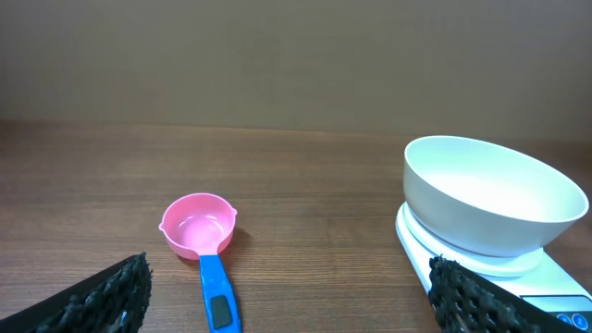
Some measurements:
Q1. After spinning the image half a turn, is the small white rectangular scale at (546,287) on the left-hand side?
1: yes 2: no
A1. 1

Q2. If the camera pans left, does the small white rectangular scale at (546,287) leave the frame earlier or later than whatever is at the centre right now?
1: later 2: earlier
A2. 2

